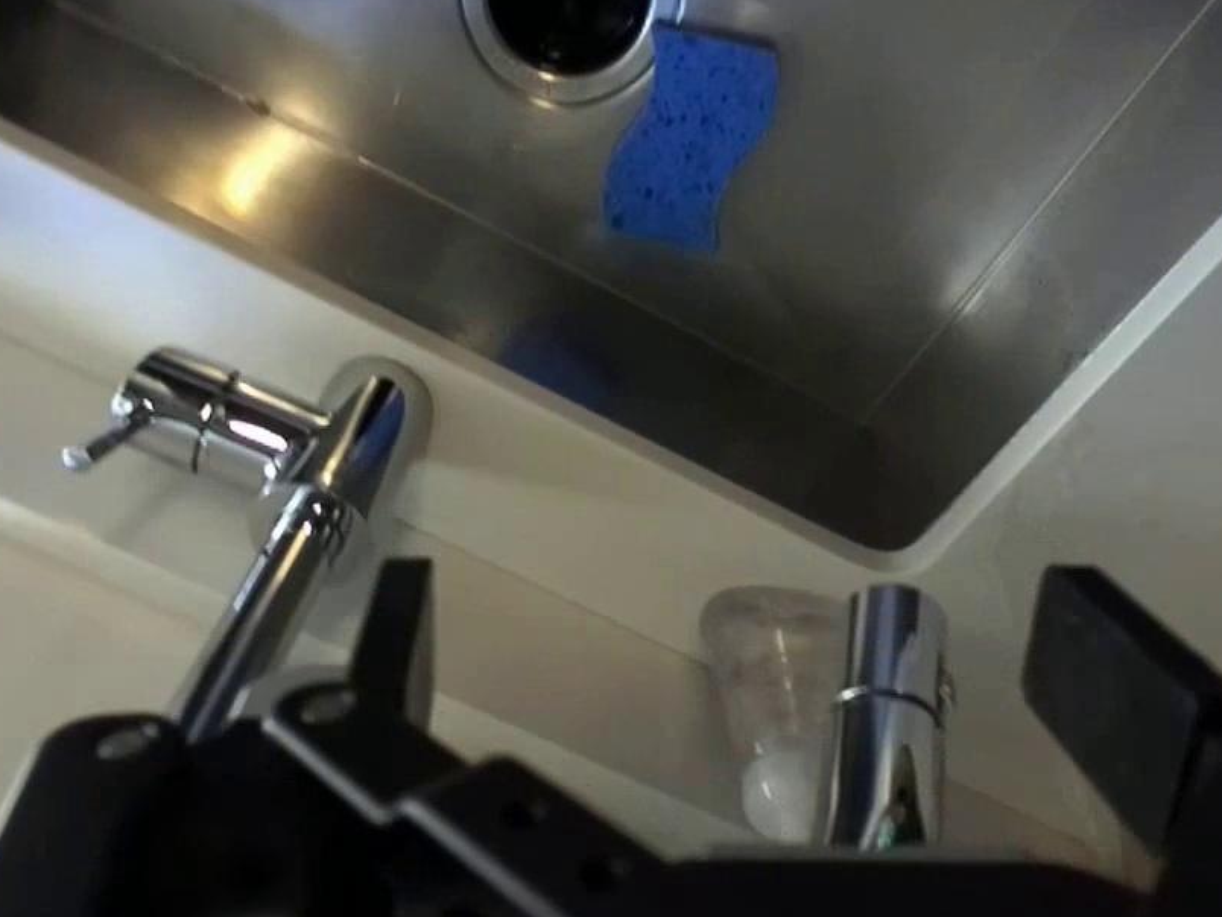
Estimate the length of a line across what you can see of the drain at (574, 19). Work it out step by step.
True size: about 10.9 cm
Edges: (464, 19), (672, 19)
Size in pixels = 672 - 464 = 208 px
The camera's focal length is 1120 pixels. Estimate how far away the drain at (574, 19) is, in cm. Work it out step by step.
Distance = focal length * true size / size in pixels = 1120 * 10.9 / 208 = 58.7 cm
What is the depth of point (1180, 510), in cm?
51.5
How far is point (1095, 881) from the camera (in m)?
0.094
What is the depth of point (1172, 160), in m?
0.509
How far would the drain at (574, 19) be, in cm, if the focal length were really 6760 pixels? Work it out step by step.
Distance = focal length * true size / size in pixels = 6760 * 10.9 / 208 = 354.2 cm
